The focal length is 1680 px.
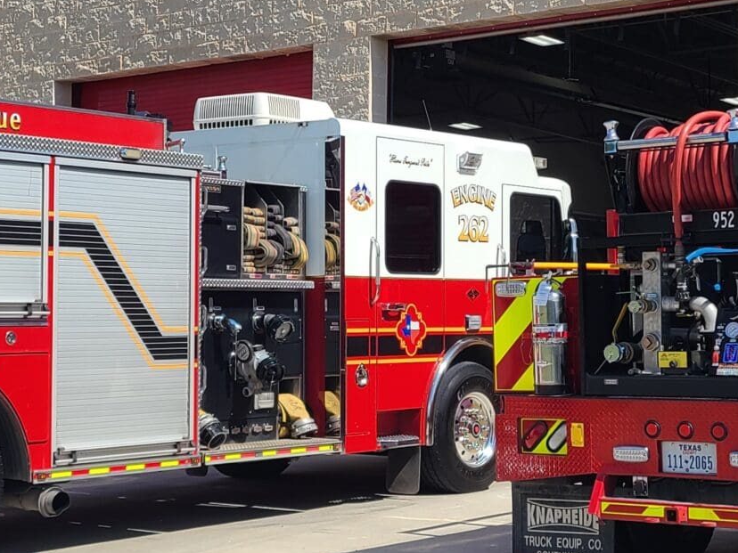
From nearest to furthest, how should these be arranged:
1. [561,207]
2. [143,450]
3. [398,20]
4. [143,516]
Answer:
1. [143,450]
2. [143,516]
3. [561,207]
4. [398,20]

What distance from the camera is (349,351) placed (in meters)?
12.6

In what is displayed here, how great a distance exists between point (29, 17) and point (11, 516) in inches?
452

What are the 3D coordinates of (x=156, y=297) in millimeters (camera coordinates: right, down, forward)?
(-1392, 140, 10952)

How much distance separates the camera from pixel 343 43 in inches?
764

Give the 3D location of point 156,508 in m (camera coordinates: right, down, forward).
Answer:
(-1.70, 1.86, 13.37)

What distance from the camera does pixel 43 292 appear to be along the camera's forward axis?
10.2 meters

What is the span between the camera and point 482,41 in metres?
19.3

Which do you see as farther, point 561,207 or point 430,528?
point 561,207

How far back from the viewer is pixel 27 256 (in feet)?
33.1

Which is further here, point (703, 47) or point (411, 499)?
point (703, 47)

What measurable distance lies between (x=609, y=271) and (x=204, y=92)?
12314mm

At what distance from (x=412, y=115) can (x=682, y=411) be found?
12870 millimetres

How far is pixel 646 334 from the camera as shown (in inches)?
365

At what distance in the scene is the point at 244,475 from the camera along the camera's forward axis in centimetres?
1567

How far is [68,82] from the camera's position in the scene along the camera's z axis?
22.7m

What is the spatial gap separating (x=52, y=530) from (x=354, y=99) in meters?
8.42

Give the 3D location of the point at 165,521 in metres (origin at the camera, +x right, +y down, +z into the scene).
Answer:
(-1.54, 1.85, 12.62)

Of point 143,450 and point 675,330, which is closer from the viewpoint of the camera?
point 675,330

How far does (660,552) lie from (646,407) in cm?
164

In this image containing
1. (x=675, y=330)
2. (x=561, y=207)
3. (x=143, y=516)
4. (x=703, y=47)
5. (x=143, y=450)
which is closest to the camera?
(x=675, y=330)

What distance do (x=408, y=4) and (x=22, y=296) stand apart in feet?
31.8

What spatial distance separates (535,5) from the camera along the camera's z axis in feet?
58.2
